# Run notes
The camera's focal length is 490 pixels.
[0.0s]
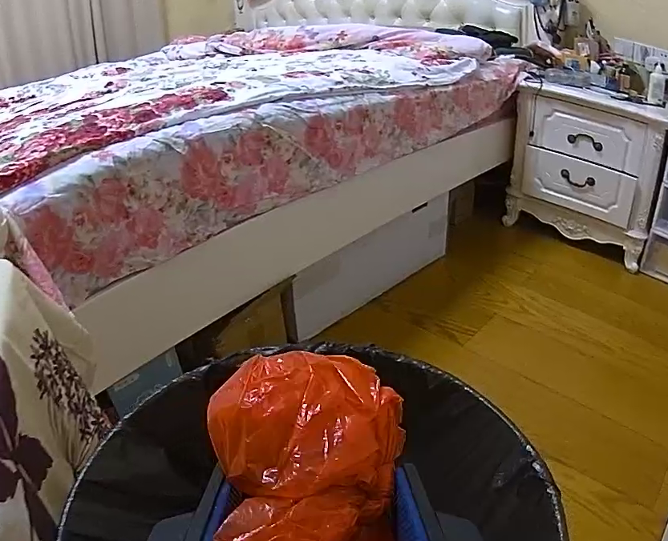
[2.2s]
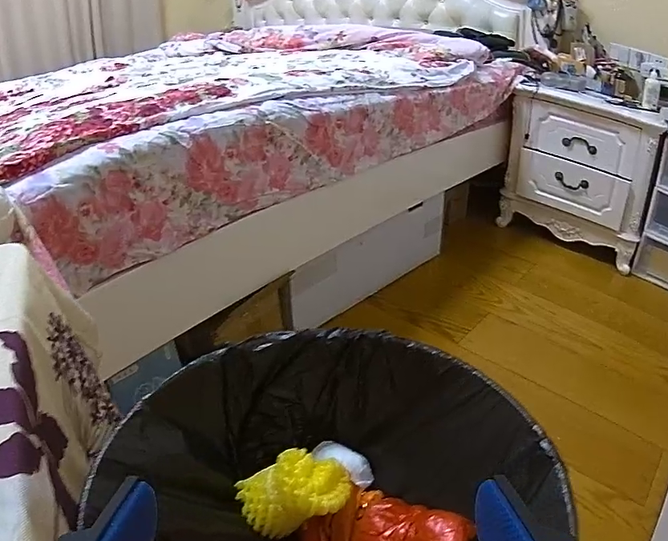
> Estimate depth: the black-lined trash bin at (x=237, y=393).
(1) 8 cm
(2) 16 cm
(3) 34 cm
(3) 34 cm
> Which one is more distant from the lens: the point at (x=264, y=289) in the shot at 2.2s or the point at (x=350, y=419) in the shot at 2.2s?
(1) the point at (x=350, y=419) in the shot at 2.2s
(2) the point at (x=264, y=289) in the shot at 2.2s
(2) the point at (x=264, y=289) in the shot at 2.2s
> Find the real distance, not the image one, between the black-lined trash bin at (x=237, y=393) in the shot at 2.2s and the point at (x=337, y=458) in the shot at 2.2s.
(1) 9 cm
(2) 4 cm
(1) 9 cm
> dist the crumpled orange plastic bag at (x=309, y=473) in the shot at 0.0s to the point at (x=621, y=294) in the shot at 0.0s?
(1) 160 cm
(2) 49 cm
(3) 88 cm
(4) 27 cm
(1) 160 cm
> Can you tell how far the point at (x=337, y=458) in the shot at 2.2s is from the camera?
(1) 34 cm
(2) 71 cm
(1) 34 cm
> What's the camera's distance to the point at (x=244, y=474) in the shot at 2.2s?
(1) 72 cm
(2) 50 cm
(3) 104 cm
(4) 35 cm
(4) 35 cm
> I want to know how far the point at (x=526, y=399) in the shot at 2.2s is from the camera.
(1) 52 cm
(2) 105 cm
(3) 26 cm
(2) 105 cm
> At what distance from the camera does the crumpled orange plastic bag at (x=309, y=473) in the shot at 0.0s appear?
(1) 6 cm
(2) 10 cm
(2) 10 cm
